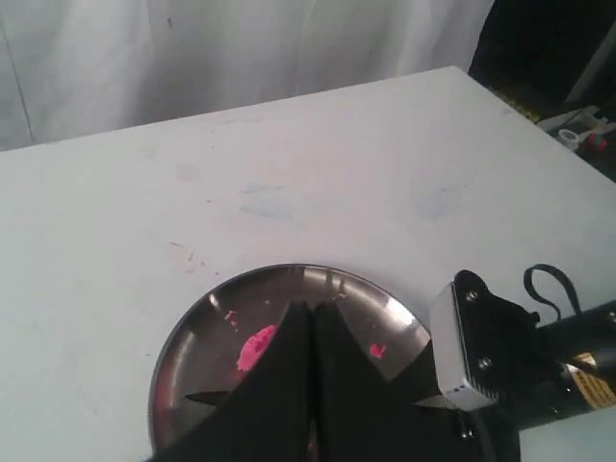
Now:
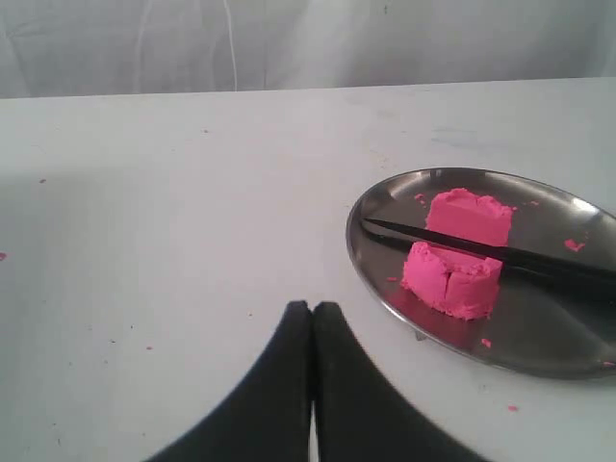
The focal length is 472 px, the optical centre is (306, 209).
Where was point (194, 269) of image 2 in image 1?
out of view
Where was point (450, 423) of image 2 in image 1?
out of view
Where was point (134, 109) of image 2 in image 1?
out of view
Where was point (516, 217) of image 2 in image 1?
hidden
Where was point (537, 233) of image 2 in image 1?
hidden
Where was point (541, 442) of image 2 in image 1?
out of view
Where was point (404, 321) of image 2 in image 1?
out of view
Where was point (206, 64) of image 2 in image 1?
out of view
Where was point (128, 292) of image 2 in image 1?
out of view
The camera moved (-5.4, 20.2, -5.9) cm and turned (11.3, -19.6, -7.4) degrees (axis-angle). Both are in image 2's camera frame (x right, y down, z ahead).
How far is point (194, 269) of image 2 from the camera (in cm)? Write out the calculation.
Match in image 1: out of view, so can't triangulate
Depth ~ 37.5 cm
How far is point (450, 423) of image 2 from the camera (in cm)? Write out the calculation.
Match in image 1: out of view, so can't triangulate
Depth ~ 27.9 cm
